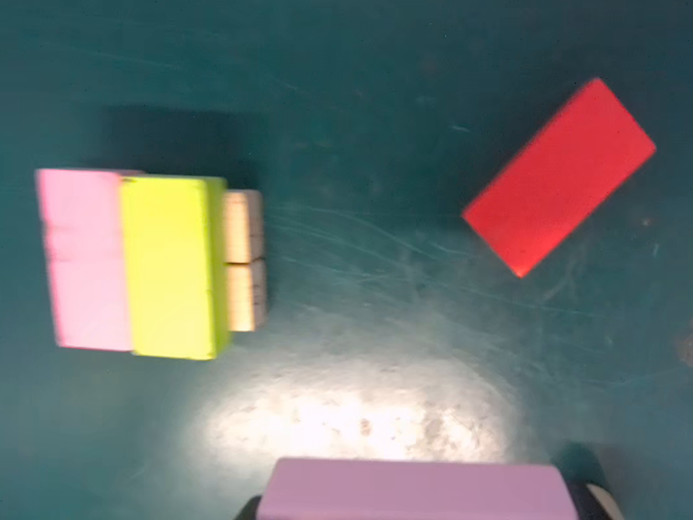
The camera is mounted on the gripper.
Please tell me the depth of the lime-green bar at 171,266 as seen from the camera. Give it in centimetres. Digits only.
15.3
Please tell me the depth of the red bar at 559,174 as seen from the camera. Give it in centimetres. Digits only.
14.8
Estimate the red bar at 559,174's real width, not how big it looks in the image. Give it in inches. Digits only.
1.2
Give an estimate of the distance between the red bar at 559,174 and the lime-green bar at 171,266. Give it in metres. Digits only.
0.136
